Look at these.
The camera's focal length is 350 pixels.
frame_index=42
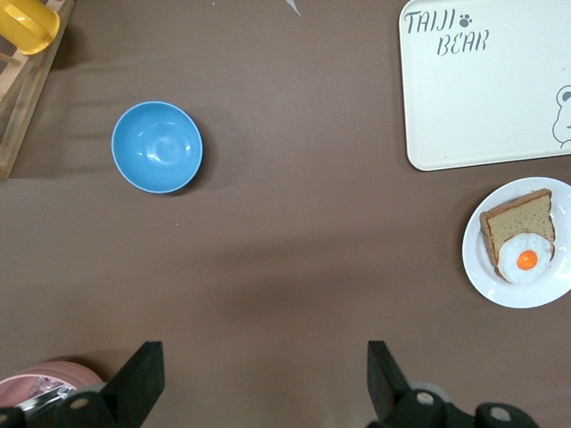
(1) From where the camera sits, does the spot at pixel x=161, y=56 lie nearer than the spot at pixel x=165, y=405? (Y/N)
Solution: Y
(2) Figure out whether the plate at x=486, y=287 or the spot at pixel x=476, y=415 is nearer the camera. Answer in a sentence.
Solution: Of the two, the spot at pixel x=476, y=415 and the plate at x=486, y=287, the one nearest the camera is the spot at pixel x=476, y=415.
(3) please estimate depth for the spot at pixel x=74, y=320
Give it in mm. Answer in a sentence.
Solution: Looking through the camera, the spot at pixel x=74, y=320 is about 608mm away.
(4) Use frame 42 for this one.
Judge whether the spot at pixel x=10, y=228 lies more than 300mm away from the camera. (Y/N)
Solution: Y
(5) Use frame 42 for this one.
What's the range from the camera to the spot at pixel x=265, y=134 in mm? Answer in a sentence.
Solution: The spot at pixel x=265, y=134 has a depth from the camera of 561mm.
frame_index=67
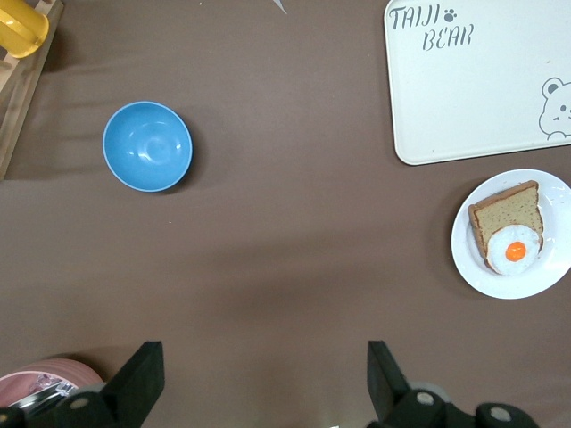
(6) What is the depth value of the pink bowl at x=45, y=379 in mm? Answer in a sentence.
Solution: From the lens, the pink bowl at x=45, y=379 is about 607mm away.
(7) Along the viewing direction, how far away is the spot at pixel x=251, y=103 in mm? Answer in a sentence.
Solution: As far as I can tell, the spot at pixel x=251, y=103 is 561mm from the camera.
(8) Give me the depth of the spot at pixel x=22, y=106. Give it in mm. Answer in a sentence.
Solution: The picture puts the spot at pixel x=22, y=106 at a depth of 546mm.
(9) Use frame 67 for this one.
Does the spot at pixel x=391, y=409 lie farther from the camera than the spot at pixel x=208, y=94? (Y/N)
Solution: N
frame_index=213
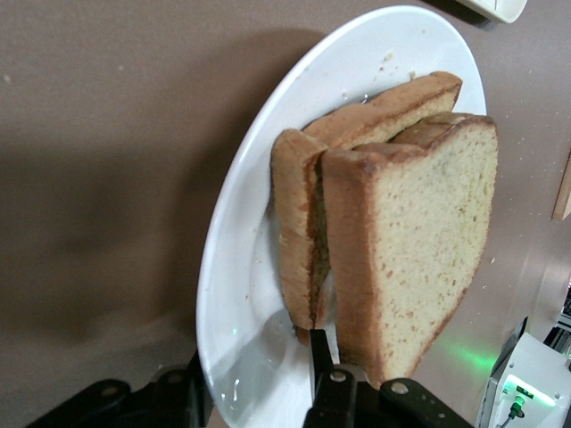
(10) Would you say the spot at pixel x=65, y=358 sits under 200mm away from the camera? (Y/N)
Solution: Y
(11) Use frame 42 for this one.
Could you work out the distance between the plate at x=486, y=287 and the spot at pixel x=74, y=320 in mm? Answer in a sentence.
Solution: A straight line from the plate at x=486, y=287 to the spot at pixel x=74, y=320 would be 725mm long.
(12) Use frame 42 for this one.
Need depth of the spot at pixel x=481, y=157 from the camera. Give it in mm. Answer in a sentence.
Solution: The distance from the camera to the spot at pixel x=481, y=157 is 569mm.
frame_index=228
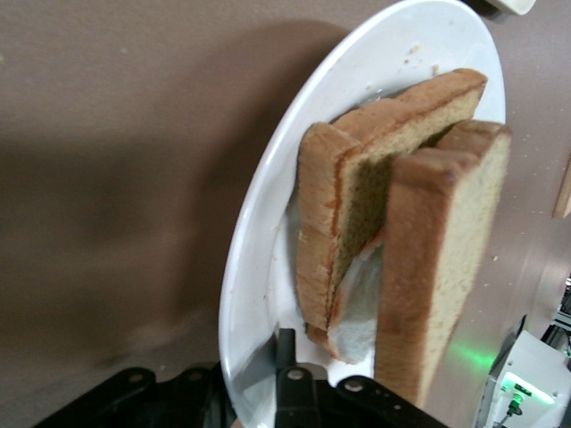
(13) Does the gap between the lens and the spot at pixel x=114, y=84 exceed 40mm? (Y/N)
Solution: Y
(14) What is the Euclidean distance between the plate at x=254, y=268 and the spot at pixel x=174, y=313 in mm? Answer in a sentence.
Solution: Taking depth into account, the plate at x=254, y=268 and the spot at pixel x=174, y=313 are 40mm apart.
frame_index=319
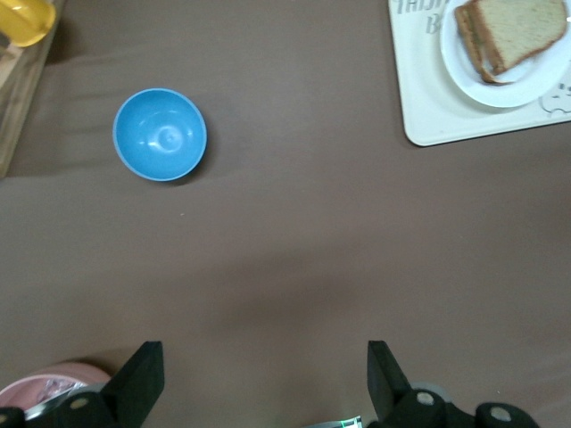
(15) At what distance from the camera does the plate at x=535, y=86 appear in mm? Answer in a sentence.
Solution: From the lens, the plate at x=535, y=86 is about 584mm away.
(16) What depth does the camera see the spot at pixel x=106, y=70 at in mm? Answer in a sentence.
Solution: The spot at pixel x=106, y=70 appears at a camera distance of 541mm.
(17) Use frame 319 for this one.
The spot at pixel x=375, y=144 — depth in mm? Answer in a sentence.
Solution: The spot at pixel x=375, y=144 appears at a camera distance of 584mm.
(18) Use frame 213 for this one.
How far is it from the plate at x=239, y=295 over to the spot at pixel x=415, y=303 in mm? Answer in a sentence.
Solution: distance from the plate at x=239, y=295 to the spot at pixel x=415, y=303 is roughly 89mm
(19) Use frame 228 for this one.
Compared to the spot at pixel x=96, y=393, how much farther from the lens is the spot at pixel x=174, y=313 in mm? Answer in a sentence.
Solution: The camera's distance to the spot at pixel x=174, y=313 is greater than its distance to the spot at pixel x=96, y=393 by 29mm.
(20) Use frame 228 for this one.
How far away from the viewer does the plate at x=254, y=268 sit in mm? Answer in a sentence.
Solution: As far as I can tell, the plate at x=254, y=268 is 118mm from the camera.
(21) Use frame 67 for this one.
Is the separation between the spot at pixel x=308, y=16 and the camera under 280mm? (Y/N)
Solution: N
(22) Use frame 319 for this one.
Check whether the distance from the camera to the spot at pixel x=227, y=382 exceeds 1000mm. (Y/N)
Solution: N
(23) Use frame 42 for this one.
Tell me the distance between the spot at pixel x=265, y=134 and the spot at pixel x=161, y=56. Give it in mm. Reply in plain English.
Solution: Straight-line distance, the spot at pixel x=265, y=134 to the spot at pixel x=161, y=56: 201mm.
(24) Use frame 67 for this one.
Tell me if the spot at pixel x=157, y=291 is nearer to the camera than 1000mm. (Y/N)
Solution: Y
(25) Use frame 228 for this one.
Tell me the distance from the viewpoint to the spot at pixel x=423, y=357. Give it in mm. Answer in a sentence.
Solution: Measured from the camera, the spot at pixel x=423, y=357 is 144mm away.
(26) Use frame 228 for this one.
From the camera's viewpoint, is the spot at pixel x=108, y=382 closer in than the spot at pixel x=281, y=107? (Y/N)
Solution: Y
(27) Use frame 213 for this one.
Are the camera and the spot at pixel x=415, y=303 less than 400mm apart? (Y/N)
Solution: Y
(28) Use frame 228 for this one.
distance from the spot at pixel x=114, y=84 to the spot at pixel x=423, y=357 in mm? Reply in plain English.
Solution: Straight-line distance, the spot at pixel x=114, y=84 to the spot at pixel x=423, y=357: 150mm.
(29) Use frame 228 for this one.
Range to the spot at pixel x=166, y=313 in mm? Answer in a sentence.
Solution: The spot at pixel x=166, y=313 is at a depth of 129mm.
